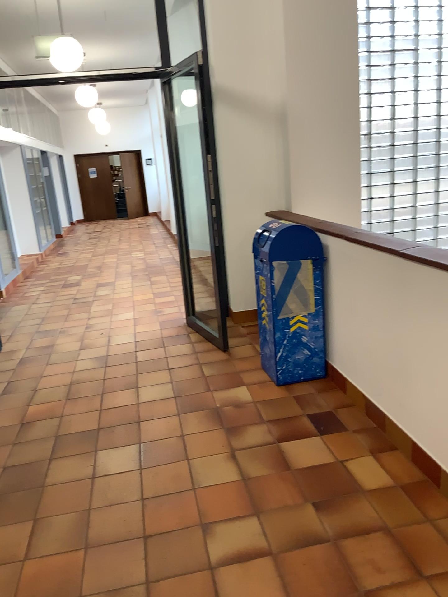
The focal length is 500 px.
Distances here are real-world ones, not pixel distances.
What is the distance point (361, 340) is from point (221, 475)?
45.9 inches

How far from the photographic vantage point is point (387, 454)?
8.22 feet

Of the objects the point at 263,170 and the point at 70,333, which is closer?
the point at 263,170

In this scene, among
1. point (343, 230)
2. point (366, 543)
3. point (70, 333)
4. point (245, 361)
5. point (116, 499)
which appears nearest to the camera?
point (366, 543)

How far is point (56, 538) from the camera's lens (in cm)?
213

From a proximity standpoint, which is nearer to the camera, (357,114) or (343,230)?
(343,230)

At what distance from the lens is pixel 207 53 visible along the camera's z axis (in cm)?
407

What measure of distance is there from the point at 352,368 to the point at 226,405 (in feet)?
2.76

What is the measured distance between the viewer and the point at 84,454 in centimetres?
275

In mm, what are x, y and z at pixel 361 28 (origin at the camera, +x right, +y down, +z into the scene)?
(1159, -2207, 4148)

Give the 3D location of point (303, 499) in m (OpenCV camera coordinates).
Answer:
(0.36, 0.94, 2.25)

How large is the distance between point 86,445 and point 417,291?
1978mm

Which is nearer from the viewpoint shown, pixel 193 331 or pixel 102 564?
pixel 102 564

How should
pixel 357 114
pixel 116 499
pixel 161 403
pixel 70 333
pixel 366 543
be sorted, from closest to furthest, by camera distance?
pixel 366 543, pixel 116 499, pixel 161 403, pixel 357 114, pixel 70 333

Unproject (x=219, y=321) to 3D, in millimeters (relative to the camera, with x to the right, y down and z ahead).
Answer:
(-33, 276, 4578)

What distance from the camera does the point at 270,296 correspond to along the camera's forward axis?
11.0 ft

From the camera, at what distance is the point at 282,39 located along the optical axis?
4219 mm

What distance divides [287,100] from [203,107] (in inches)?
39.4

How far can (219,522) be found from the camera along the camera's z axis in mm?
2146

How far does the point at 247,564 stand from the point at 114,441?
121 cm

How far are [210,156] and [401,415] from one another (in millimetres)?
2286

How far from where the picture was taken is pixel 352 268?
9.90 feet

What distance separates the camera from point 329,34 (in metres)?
4.12
